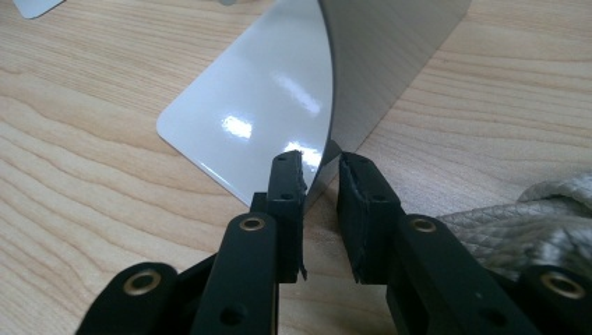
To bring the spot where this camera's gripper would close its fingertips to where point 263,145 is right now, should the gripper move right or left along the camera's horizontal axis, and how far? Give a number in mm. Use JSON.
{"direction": "left", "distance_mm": 23}

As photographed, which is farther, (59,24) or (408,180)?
(59,24)

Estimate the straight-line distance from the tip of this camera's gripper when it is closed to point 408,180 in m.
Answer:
0.034

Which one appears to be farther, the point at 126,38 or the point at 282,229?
the point at 126,38

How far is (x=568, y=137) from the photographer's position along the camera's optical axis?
0.374ft

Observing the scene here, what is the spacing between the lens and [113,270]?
11.8 cm

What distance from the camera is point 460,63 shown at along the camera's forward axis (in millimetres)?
135

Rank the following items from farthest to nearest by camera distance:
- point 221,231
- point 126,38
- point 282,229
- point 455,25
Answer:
1. point 126,38
2. point 455,25
3. point 221,231
4. point 282,229

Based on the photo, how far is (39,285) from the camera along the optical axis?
12.0cm

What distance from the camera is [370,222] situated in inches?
2.88

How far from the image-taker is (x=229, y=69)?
15.2 cm

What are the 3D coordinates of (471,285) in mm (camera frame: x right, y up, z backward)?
(31, -21, -52)

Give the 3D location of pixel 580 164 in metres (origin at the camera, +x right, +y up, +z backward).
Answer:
(0.103, 0.001, -0.109)

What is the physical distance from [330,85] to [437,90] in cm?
4.6

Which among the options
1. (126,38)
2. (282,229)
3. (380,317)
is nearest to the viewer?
(282,229)

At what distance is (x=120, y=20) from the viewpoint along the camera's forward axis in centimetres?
18.3

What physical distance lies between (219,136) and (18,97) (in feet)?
0.414

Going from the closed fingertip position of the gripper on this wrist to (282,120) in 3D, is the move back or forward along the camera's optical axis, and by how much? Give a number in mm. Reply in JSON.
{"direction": "forward", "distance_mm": 22}

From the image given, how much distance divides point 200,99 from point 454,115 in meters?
0.114

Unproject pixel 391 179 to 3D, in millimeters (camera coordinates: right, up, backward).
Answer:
(37, -5, -117)

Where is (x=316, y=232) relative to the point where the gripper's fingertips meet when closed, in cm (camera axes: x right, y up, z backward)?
(-0.1, -1.8, 0.0)

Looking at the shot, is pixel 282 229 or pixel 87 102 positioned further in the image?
pixel 87 102

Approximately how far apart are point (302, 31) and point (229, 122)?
0.062 metres

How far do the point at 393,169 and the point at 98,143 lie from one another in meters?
0.137

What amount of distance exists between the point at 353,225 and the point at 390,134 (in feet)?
0.188

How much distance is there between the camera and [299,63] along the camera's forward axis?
0.147m

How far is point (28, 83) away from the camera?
17.1 centimetres
